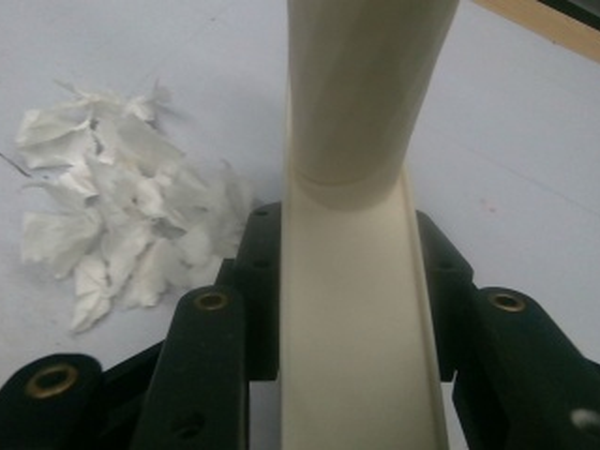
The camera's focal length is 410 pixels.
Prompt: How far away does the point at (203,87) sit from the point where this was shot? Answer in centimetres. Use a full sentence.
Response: The point at (203,87) has a depth from the camera of 20.8 centimetres.

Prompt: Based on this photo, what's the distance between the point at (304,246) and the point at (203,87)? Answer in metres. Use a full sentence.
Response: The estimated distance from the point at (203,87) to the point at (304,246) is 0.153 metres.

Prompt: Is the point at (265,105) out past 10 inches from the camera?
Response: no

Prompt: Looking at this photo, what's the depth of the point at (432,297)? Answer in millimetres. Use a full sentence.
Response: Along the camera's viewing axis, the point at (432,297) is 80 millimetres out.

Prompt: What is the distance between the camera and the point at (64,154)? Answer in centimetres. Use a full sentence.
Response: Measured from the camera, the point at (64,154) is 17.3 centimetres away.

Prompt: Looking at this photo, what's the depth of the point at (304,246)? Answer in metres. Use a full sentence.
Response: The point at (304,246) appears at a camera distance of 0.085 metres.

